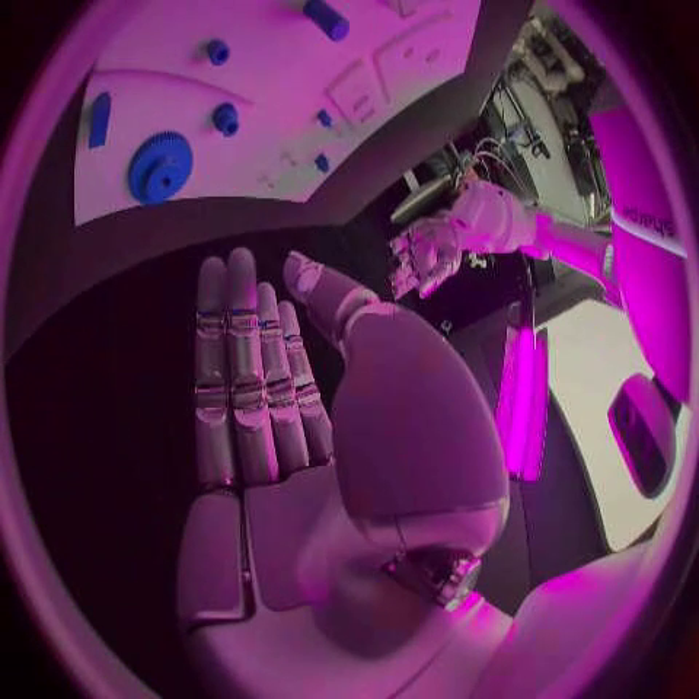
Question: Can you tell how far the surface at column 284, row 191 is from the camera?
A: 140 cm
B: 84 cm
C: 50 cm
D: 30 cm
Answer: D

Question: As seen in the photo, which lies farther from the camera: the surface at column 220, row 206 or the surface at column 379, row 171?
A: the surface at column 220, row 206
B: the surface at column 379, row 171
Answer: B

Question: Could you estimate how far the surface at column 344, row 134 is from the camera?
A: 24 cm
B: 14 cm
C: 43 cm
Answer: A

Question: the surface at column 213, row 232 further from lens than the surface at column 475, row 345
A: Yes
B: No
Answer: B

Question: Measure the surface at column 475, row 345 to the surface at column 284, row 191, straight line.
A: 265 cm
B: 181 cm
Answer: A

